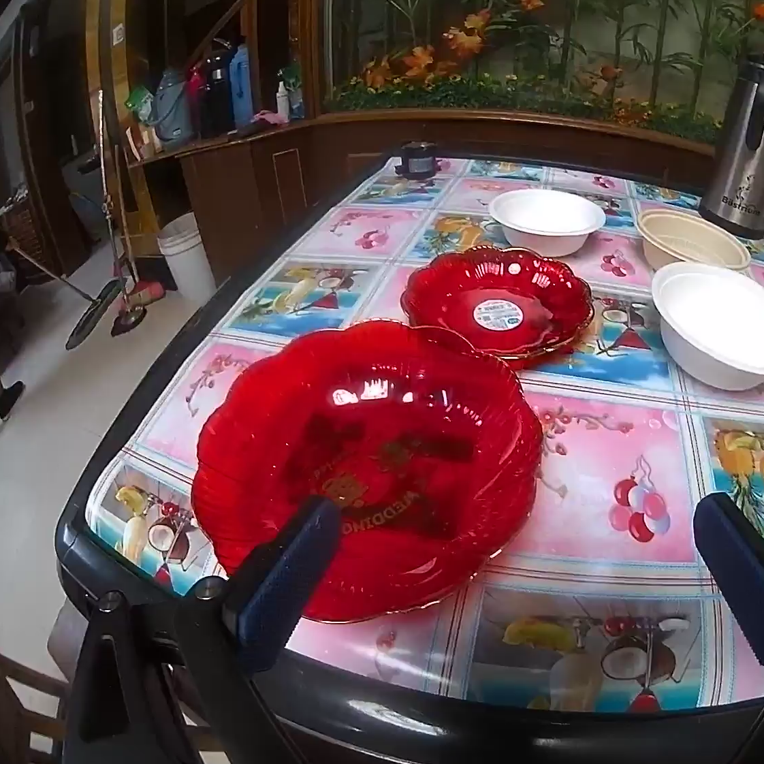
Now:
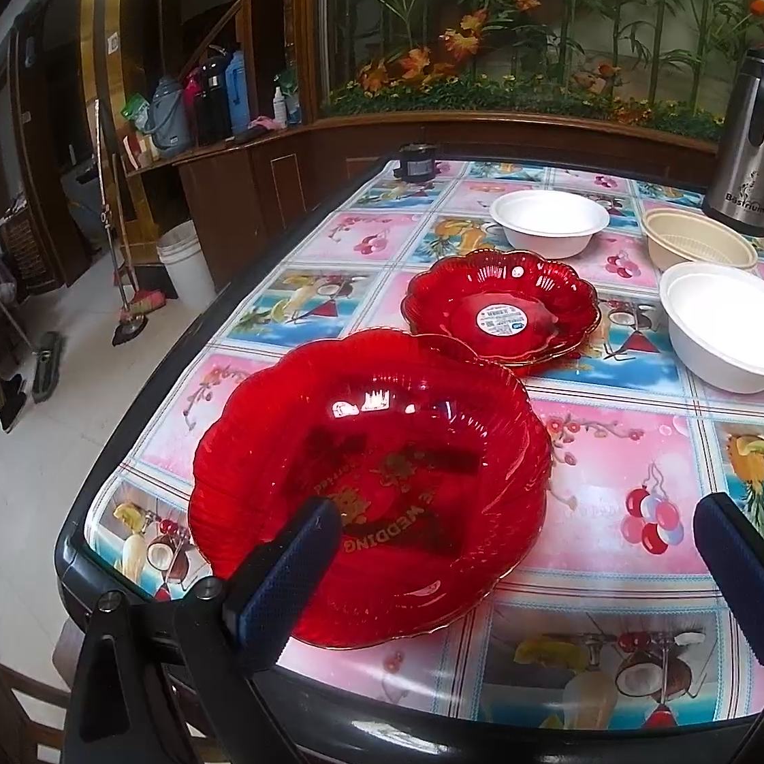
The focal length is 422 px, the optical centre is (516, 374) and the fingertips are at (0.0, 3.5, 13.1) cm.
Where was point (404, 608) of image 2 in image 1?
[397, 586]
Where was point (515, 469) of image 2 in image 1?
[506, 457]
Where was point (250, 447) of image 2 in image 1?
[253, 432]
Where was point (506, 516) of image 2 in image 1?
[498, 501]
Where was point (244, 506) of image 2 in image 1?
[245, 489]
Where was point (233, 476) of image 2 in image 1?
[235, 460]
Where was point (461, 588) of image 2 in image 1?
[452, 569]
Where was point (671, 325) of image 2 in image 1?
[662, 323]
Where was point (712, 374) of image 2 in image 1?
[702, 371]
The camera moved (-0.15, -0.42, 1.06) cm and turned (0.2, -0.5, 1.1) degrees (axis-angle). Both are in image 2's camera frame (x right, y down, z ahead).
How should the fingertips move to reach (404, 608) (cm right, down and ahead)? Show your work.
In image 1: (397, 586)
Lens distortion: too large to triangulate
Depth ≈ 15.5 cm
Right of the camera ≈ -4.8 cm
Down from the camera ≈ 10.0 cm
From the fingertips = (right, down, depth) - fingertips = (-4.8, 10.0, 15.5) - (0.0, 3.5, 13.1) = (-4.8, 6.5, 2.4) cm
Between the fingers? no
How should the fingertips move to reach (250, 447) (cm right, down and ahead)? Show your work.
In image 1: (253, 432)
Lens distortion: too large to triangulate
Depth ≈ 22.8 cm
Right of the camera ≈ -17.0 cm
Down from the camera ≈ 4.6 cm
From the fingertips = (right, down, depth) - fingertips = (-17.0, 4.6, 22.8) - (0.0, 3.5, 13.1) = (-17.0, 1.1, 9.7) cm
Between the fingers? no
